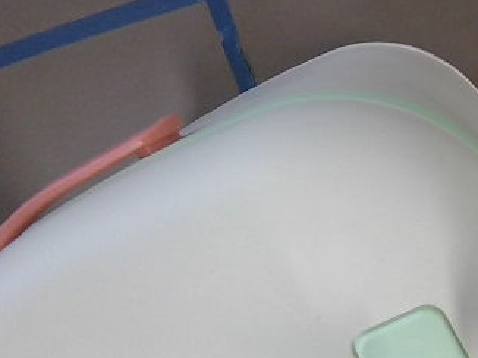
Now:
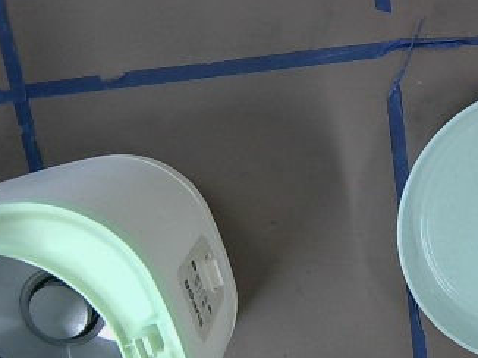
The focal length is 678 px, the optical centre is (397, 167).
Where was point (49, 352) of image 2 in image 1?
hidden
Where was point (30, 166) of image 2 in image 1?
[239, 83]
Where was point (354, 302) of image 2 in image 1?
out of view
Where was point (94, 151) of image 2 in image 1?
[317, 50]
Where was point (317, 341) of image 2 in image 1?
out of view
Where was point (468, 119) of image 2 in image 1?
out of view
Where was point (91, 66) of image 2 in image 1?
out of view
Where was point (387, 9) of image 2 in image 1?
out of view
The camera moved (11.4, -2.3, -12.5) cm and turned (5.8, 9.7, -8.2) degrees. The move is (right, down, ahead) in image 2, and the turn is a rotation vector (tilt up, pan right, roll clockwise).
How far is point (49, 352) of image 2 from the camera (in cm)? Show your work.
Same point in image 1: hidden, so can't triangulate
Depth by eye ≈ 43.0 cm
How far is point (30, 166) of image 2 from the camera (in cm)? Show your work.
Same point in image 1: (239, 83)
Lens distortion: small
With the camera's turn undone = (239, 83) rotated by (-5.8, -9.7, 8.2) degrees = (124, 118)
Shift in x = 124 − 30 = 94 px
Pixels from centre = 124 − 397 = -273 px
Depth = (focal length × move right − pixels from centre × move ahead) / shift = (678 × 11.4 − (-273) × (-12.5)) / 94 = (7729.2 − 3412.5) / 94 = 4316.7 / 94 = 45.9 cm
